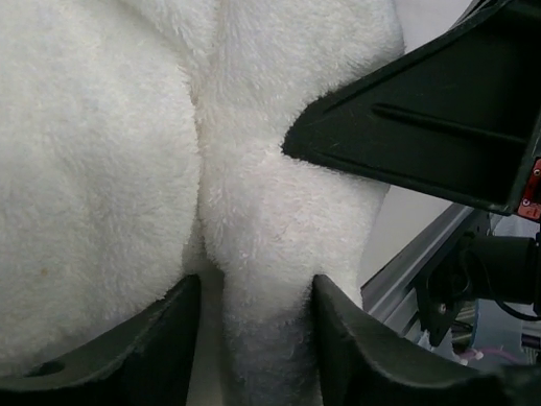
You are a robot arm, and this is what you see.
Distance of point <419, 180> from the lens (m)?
0.134 m.

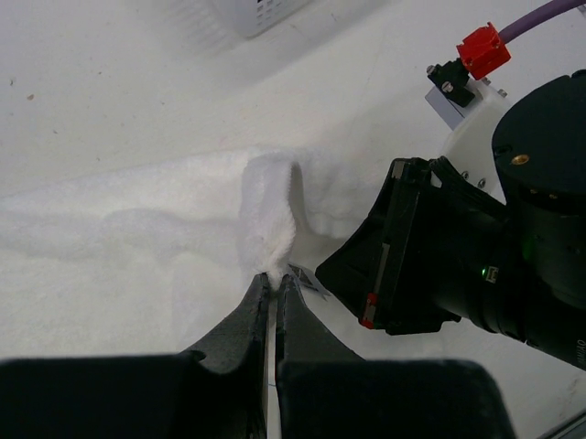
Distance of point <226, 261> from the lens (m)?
0.315 m.

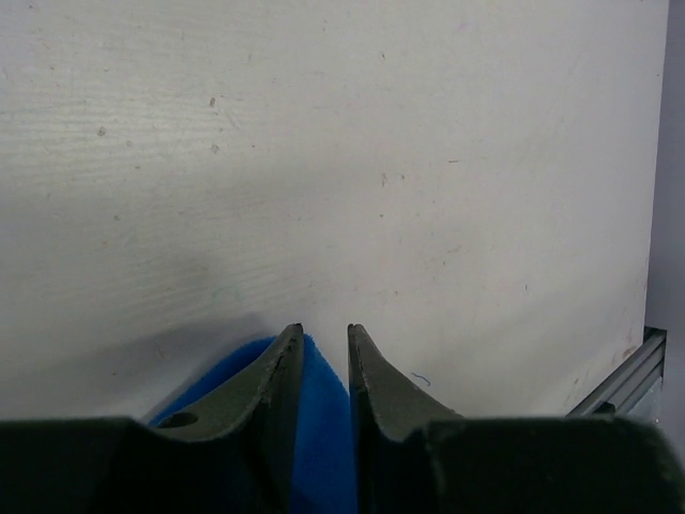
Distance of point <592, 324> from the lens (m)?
0.447 m.

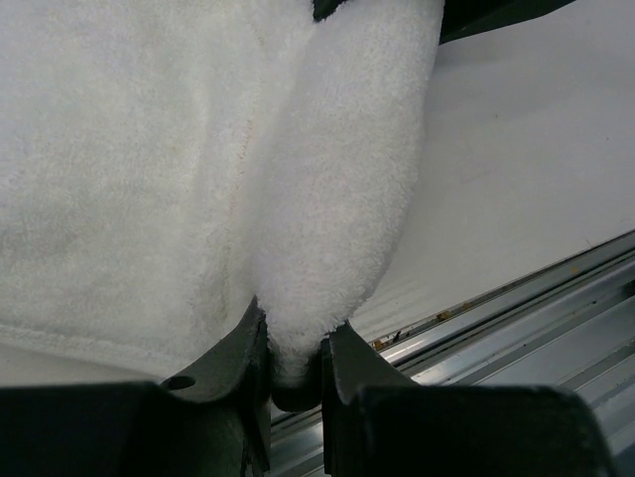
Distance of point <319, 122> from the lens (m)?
0.140 m.

